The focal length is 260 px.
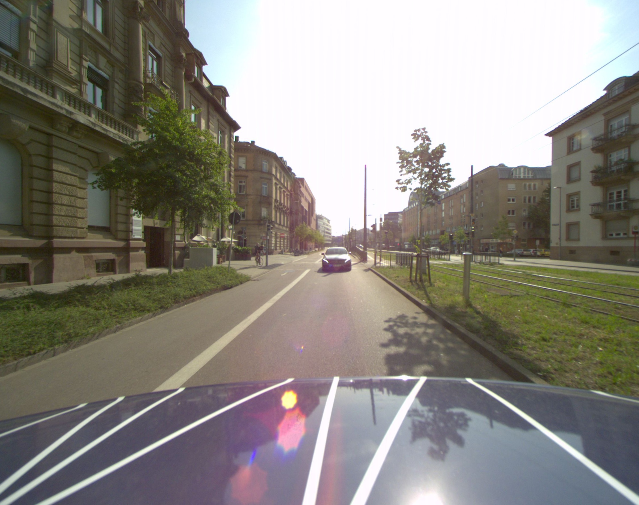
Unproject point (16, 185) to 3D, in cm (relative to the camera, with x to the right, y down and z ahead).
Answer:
(-1030, -231, 954)

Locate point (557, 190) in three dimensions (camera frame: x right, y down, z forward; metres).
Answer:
(27.61, -7.12, 27.77)

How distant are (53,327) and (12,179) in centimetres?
832

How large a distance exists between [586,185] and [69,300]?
38577 millimetres

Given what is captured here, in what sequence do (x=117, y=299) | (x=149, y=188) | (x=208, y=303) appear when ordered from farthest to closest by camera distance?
(x=149, y=188), (x=208, y=303), (x=117, y=299)

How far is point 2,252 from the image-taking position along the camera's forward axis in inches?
353

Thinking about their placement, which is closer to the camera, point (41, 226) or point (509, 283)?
point (41, 226)

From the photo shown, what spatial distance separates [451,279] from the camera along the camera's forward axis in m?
11.8

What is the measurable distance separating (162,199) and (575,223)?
120 ft

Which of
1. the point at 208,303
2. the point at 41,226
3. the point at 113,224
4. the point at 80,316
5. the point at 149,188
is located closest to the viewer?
the point at 80,316

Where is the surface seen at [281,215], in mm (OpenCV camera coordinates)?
(-6666, -6698, 46900)

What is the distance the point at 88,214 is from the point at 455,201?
8018 centimetres

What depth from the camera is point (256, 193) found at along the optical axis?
39120 millimetres

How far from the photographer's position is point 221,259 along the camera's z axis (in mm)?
20573

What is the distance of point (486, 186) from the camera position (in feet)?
183

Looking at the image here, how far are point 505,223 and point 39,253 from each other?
6421 cm

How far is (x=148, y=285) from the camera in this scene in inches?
324

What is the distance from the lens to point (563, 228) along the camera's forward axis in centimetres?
2700

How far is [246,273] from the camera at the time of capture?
15354 millimetres

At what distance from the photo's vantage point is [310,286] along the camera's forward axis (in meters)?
10.8

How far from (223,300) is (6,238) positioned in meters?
7.41

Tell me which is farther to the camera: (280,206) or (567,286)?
(280,206)
